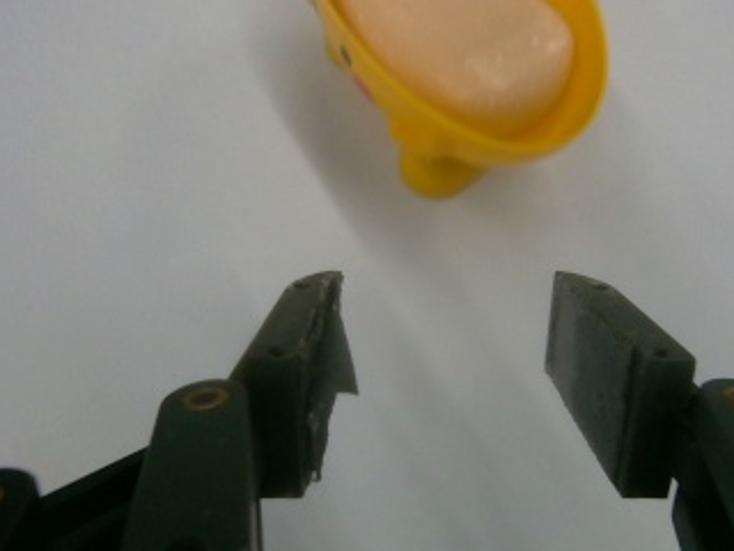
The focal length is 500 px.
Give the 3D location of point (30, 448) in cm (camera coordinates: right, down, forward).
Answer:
(-10.3, 5.3, 16.0)

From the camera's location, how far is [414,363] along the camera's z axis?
6.59 inches

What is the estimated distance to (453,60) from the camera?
5.43 inches

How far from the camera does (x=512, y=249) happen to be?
0.179m

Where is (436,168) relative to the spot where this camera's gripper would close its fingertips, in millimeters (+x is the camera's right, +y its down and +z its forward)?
(5, -38, 37)

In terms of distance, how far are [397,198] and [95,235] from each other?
0.351 feet

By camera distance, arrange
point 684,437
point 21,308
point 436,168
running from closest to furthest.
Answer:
point 684,437
point 436,168
point 21,308

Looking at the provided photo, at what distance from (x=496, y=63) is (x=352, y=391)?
110mm

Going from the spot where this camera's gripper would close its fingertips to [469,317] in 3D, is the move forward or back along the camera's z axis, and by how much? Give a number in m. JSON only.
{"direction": "forward", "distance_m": 0.060}

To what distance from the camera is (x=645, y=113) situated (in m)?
0.196

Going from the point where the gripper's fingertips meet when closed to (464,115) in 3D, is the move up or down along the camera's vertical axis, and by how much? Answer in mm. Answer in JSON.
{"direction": "up", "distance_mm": 51}

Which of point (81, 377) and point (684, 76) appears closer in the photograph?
point (81, 377)

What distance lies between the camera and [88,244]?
0.586 ft

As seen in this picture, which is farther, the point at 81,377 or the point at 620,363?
the point at 81,377

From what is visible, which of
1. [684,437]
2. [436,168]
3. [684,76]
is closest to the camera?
[684,437]

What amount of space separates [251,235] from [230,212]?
0.012 metres

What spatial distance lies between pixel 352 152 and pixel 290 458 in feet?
0.448

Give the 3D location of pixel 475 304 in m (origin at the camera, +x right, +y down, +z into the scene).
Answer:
(0.039, 0.010, 0.173)

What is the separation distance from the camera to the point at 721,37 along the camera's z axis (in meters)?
0.208

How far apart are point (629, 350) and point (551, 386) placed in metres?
0.100

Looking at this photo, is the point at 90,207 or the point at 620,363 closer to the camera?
the point at 620,363

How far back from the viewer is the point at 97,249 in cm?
17.8

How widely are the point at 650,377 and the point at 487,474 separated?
10.2 centimetres

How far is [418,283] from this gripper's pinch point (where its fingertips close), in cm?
6.4

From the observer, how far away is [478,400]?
0.539 feet

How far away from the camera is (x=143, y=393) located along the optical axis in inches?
6.48

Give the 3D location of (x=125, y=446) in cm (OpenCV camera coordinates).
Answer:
(-7.5, 5.3, 16.0)
